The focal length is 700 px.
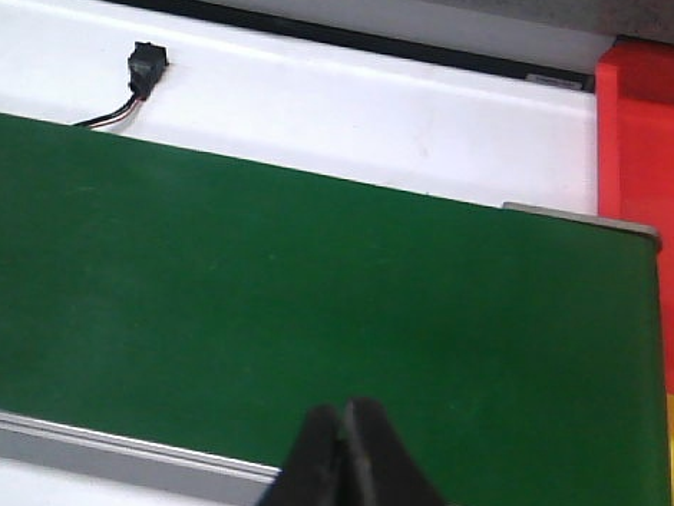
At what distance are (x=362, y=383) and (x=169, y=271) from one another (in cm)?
10.0

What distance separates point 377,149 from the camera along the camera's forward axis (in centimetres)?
45.7

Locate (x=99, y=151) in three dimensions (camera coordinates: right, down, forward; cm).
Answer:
(-11.7, -5.0, 35.2)

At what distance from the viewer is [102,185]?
1.117ft

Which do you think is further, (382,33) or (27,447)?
(382,33)

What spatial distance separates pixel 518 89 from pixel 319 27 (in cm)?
14.8

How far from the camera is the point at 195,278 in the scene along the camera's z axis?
0.32m

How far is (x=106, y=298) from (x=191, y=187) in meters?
0.07

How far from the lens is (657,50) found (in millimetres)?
457

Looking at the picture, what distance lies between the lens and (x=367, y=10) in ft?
1.60

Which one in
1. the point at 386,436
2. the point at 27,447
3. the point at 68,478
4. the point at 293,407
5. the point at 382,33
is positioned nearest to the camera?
the point at 386,436

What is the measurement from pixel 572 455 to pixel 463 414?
4.5cm

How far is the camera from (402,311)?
1.030 feet

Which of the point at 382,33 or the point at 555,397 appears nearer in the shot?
the point at 555,397

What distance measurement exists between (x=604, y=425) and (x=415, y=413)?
0.08 metres

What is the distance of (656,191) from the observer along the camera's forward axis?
452mm

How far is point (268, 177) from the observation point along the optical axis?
35.0 cm

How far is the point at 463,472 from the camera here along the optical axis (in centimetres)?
27.7

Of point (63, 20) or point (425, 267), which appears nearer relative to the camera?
point (425, 267)

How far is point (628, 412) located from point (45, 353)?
0.24m

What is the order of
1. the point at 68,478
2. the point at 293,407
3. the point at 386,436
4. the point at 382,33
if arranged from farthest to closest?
the point at 382,33, the point at 68,478, the point at 293,407, the point at 386,436

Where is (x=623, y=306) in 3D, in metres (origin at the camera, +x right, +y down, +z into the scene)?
(0.130, 0.024, 0.323)

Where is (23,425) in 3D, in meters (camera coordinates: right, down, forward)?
(-0.124, 0.068, 0.280)
